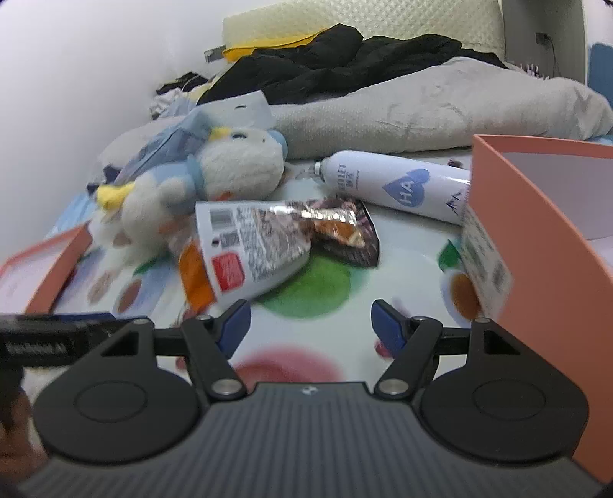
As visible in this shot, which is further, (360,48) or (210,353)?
(360,48)

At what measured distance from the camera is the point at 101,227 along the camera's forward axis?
0.419m

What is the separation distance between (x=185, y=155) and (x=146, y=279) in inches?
6.21

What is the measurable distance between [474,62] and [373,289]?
716mm

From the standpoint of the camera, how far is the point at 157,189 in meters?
0.275

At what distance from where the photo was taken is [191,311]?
9.56 inches

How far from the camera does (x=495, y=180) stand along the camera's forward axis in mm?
151

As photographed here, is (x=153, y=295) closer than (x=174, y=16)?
Yes

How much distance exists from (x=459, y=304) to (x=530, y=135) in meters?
0.389

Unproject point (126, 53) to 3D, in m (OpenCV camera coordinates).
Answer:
(-1.073, -1.065, 1.116)

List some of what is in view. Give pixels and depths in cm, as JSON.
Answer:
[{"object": "orange box", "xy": [544, 245], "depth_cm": 10.1}, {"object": "white snack bag", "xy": [249, 245], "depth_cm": 24.8}]

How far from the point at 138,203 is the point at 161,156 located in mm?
74

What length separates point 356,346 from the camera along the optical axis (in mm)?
190

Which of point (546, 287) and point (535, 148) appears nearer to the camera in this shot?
point (546, 287)

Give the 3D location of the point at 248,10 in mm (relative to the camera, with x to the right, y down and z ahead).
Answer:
(-408, -1465, 1369)

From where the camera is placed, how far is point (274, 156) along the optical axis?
33.5 cm

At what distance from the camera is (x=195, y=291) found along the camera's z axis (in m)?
0.252

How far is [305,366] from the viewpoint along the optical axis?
0.184 meters
